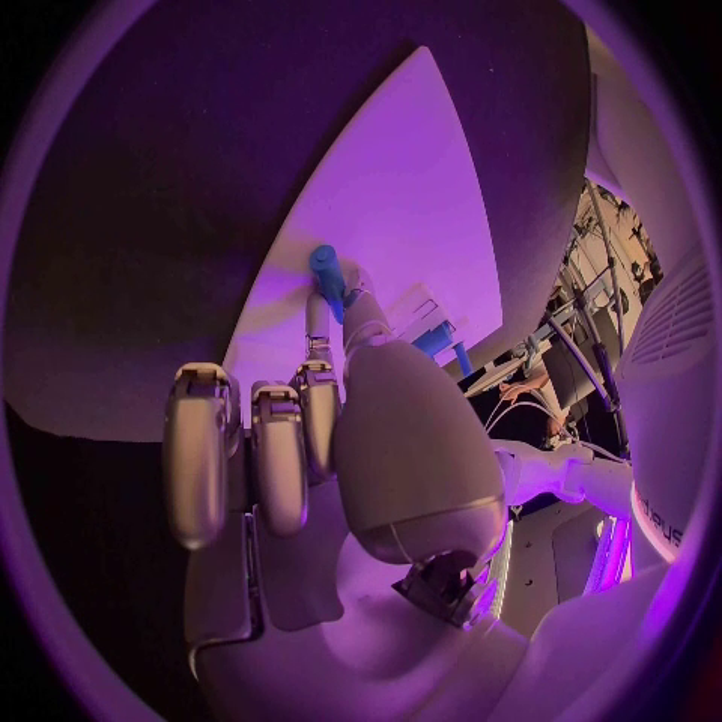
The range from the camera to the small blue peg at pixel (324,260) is 3.9 inches.
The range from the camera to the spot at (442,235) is 4.7 inches.
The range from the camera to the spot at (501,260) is 6.5 inches.
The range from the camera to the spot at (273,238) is 3.5 inches.
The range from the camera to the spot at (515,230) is 5.3 inches.
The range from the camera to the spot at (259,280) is 4.0 inches.
